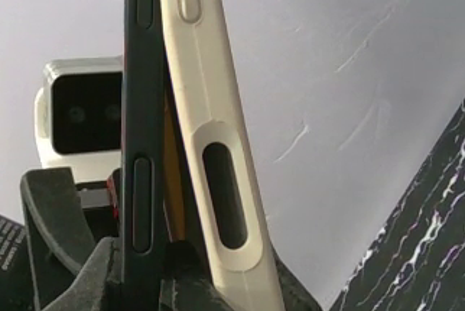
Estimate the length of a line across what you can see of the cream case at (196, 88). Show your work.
Actual span ≈ 1.1 cm
Opposite edges: (173, 92), (236, 82)
Span in pixels = √((236 − 173)² + (92 − 82)²) = 64 px
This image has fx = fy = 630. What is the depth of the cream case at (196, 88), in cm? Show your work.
Depth = focal length × actual span / span in pixels = 630 × 1.1 / 64 = 10.8 cm
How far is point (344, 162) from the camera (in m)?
0.771
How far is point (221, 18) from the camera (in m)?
0.111
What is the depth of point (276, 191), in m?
0.772
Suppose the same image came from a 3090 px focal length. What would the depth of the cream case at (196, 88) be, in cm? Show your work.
Depth = focal length × actual span / span in pixels = 3090 × 1.1 / 64 = 53.1 cm
